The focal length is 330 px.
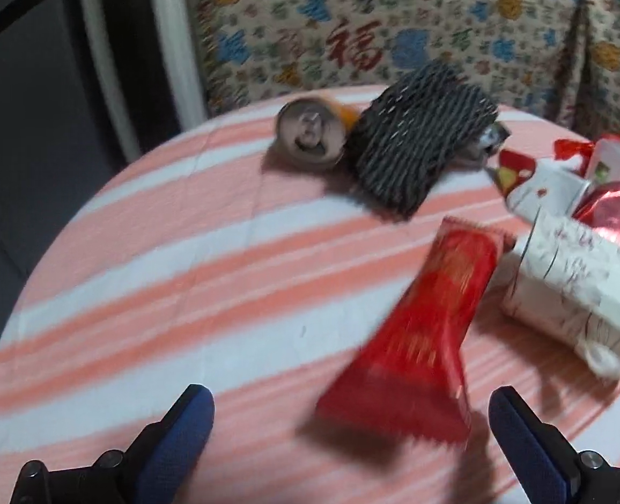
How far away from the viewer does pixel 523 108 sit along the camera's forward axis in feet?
2.45

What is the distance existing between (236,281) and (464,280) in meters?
0.12

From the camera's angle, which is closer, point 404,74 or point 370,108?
point 370,108

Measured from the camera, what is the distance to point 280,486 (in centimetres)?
10.0

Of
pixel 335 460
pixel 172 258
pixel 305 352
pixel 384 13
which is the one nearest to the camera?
pixel 335 460

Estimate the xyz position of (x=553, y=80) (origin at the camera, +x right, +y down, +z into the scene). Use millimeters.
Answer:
(684, -537, 679)

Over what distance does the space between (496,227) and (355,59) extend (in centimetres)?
58.0

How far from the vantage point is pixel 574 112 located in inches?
27.07

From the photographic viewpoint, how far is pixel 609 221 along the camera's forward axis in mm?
143

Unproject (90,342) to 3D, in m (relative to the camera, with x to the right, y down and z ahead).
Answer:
(-0.127, 0.046, 0.153)

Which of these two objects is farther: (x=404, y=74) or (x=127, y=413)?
(x=404, y=74)

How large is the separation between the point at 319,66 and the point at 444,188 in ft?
1.73

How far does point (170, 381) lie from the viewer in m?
0.14

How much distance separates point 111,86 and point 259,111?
1.303 ft

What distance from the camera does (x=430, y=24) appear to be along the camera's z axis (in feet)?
1.85

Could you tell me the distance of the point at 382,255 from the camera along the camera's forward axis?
0.600 feet

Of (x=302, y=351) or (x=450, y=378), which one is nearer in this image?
(x=450, y=378)

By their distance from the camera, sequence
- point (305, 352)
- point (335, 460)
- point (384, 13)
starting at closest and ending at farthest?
point (335, 460), point (305, 352), point (384, 13)

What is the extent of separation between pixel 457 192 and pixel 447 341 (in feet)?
0.51

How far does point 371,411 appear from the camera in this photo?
9.0 centimetres

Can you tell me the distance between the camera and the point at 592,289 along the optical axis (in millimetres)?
94

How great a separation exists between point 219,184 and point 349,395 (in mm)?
202

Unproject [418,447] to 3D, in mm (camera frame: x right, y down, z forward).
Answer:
(39, 73, 104)
